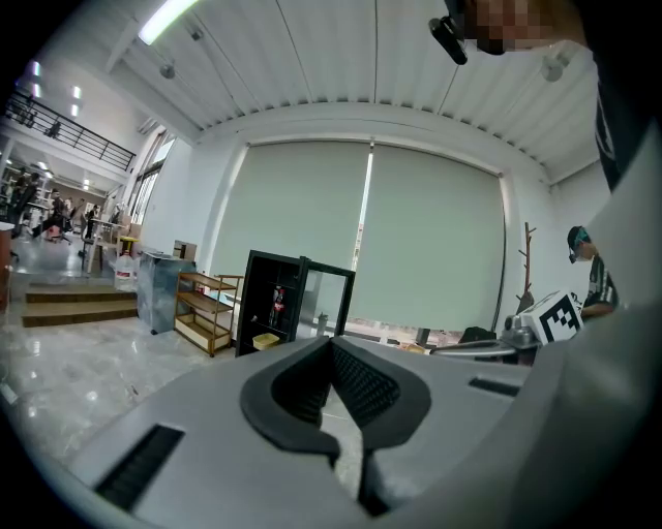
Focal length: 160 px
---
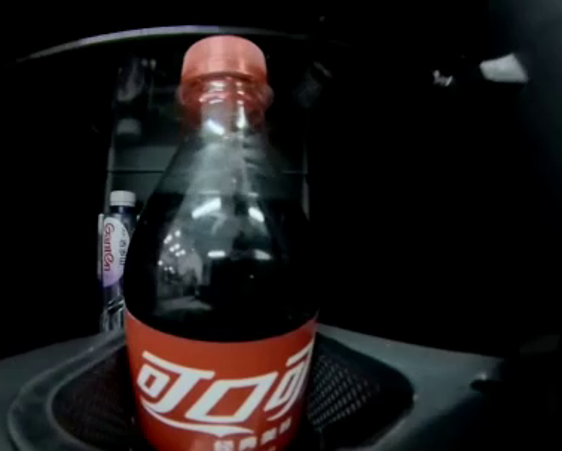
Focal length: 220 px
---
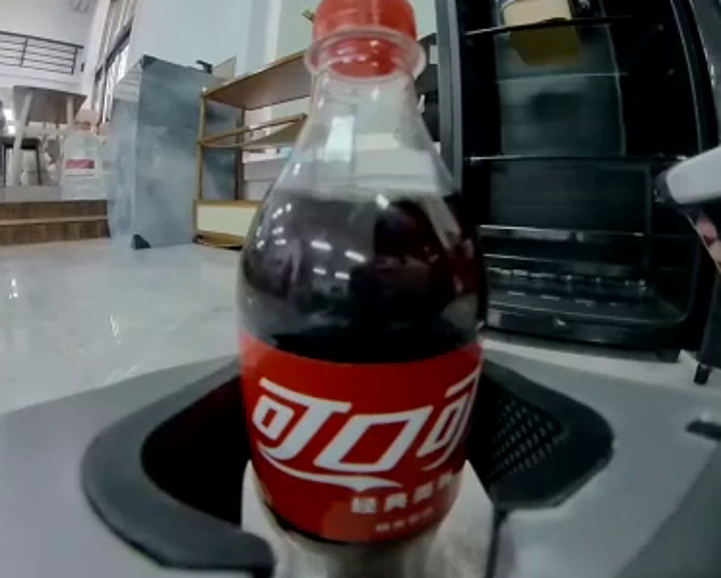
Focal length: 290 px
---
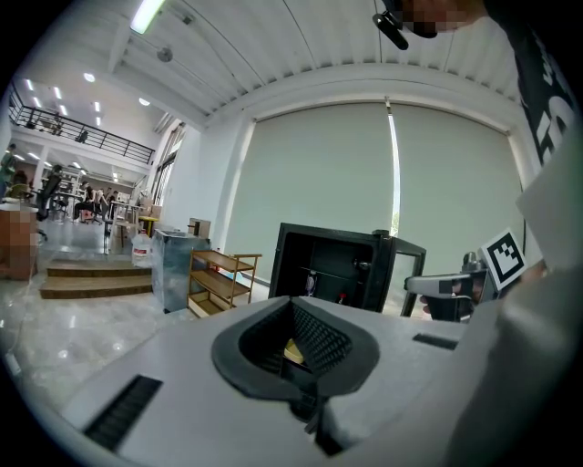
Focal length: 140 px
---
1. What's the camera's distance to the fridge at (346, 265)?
approx. 0.71 metres
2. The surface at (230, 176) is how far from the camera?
approx. 1.63 metres
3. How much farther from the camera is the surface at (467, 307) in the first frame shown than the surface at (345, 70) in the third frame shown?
1.23 metres
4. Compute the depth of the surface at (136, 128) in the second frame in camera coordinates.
approx. 0.26 metres
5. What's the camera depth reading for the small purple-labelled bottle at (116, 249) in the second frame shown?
approx. 0.20 metres
